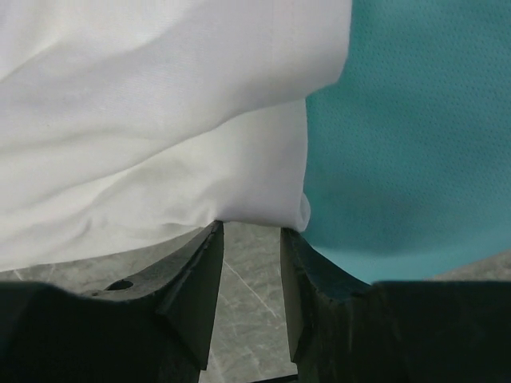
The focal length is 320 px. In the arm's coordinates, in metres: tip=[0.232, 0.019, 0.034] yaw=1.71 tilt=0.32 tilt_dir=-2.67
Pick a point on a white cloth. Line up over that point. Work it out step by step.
White cloth: at (153, 123)
Spot straight below the gripper: (252, 221)
Gap right in the image ~ -0.030 m
Gap up in the image ~ 0.057 m
Image right, in the arm's axes = (cos(yaw), sin(yaw)) = (cos(1.71), sin(1.71)) = (-0.139, 0.990)
Image up, in the arm's axes = (-sin(yaw), cos(yaw)) = (-0.990, -0.139)
Move = gap right * image right + gap up * image up = -0.030 * (-0.139, 0.990) + 0.057 * (-0.990, -0.139) = (-0.052, -0.038) m
New position = tip + move = (0.232, 0.019) + (-0.052, -0.038) = (0.180, -0.019) m
Distance to move = sqrt((-0.052)**2 + (-0.038)**2) = 0.064 m
Lined up before the move (within 0.02 m)? 0.064 >= 0.02, so no
